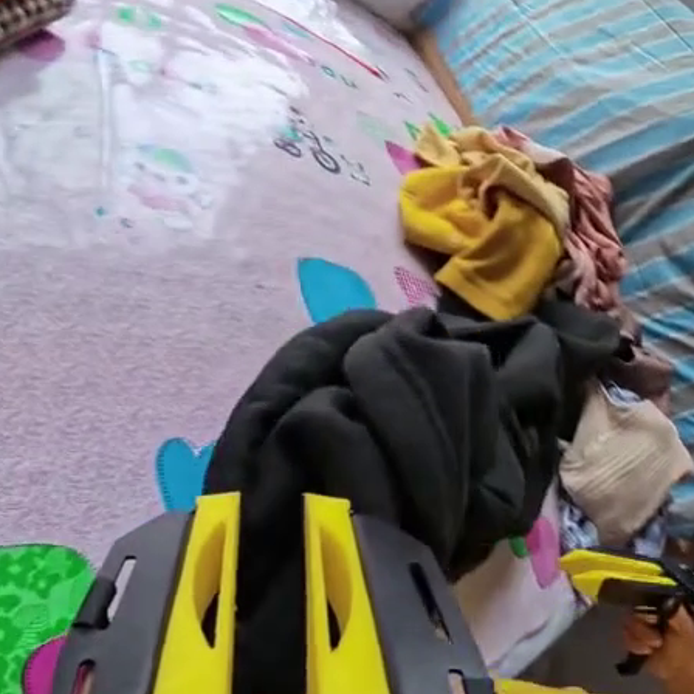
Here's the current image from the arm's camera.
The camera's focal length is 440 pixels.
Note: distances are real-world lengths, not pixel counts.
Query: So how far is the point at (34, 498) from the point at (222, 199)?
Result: Approx. 38.3 cm.
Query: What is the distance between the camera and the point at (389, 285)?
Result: Approx. 63.8 cm.
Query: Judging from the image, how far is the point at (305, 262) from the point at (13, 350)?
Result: Approx. 34.3 cm.
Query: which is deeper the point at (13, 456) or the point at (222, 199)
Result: The point at (222, 199).
